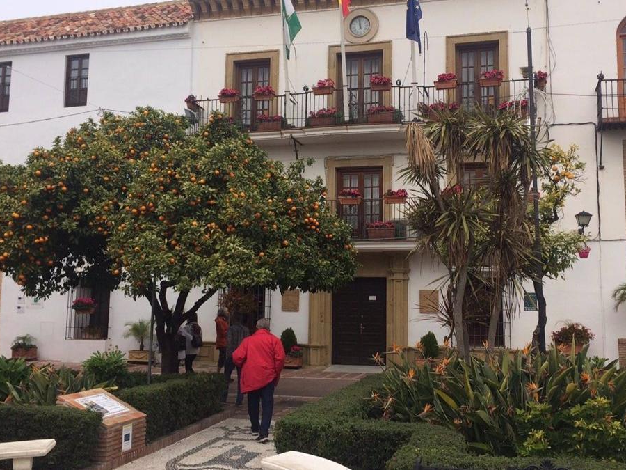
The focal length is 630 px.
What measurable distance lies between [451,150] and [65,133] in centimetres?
1376

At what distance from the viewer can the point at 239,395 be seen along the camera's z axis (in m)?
10.3

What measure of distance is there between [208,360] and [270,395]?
8.59m

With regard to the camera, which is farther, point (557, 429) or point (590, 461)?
point (557, 429)

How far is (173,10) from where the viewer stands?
1810cm

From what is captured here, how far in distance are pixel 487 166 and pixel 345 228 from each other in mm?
3561

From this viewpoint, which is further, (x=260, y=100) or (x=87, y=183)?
(x=260, y=100)

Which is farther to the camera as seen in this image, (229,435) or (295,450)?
(229,435)

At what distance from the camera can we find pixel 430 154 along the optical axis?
7029 mm

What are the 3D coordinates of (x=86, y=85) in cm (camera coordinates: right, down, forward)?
(-630, -417, 1791)

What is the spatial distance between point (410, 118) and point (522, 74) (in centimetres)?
281

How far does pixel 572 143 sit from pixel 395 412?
30.8 feet

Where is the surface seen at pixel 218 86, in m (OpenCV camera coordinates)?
(-2.51, -3.96, 16.97)

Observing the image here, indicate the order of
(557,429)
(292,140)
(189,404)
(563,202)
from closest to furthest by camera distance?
(557,429)
(189,404)
(563,202)
(292,140)

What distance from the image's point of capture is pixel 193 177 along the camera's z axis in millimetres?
9002

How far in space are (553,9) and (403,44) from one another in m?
3.64

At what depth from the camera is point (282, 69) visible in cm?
1666

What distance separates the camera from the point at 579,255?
13.7 m

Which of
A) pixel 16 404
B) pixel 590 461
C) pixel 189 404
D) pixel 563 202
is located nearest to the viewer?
pixel 590 461

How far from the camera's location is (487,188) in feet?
24.2

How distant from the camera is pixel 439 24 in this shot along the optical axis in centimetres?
1556

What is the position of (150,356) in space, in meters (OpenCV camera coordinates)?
(-2.15, 1.61, 8.47)

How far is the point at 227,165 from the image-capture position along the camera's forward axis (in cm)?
916
